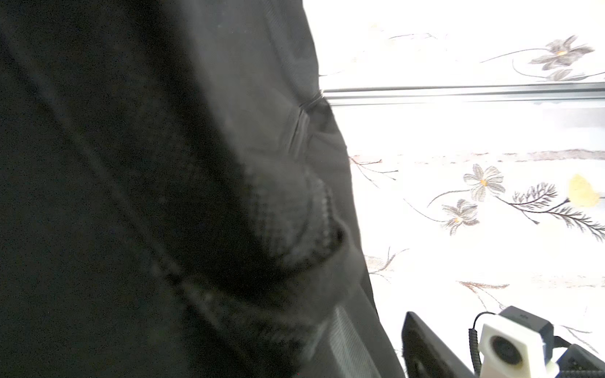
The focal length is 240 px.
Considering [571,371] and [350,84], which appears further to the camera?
[350,84]

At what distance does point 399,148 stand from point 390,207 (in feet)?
0.50

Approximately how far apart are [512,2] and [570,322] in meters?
0.66

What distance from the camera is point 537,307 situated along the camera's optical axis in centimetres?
57.7

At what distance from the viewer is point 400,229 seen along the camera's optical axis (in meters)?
0.65

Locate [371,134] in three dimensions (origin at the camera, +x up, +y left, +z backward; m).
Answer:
(0.143, -0.194, -0.681)

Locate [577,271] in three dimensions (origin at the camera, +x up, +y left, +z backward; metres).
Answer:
(-0.182, -0.644, -0.570)

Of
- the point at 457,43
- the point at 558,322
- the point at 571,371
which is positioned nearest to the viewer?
the point at 571,371

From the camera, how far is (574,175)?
23.29 inches

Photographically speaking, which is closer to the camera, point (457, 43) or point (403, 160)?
point (457, 43)

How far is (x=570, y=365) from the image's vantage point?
210 millimetres

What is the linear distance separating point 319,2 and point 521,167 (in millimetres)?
613

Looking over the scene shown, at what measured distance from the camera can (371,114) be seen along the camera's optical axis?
686mm

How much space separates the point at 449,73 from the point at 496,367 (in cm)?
59.4

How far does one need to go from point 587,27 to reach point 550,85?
0.631 feet

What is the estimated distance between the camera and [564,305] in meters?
0.57

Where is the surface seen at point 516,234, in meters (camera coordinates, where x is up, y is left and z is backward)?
(-0.105, -0.526, -0.599)

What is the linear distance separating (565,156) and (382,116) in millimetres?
449

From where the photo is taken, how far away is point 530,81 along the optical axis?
0.60 m

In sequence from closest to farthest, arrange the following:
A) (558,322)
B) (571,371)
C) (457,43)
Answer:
(571,371) < (457,43) < (558,322)

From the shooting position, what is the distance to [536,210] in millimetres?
597

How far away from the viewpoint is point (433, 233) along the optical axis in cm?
63.2
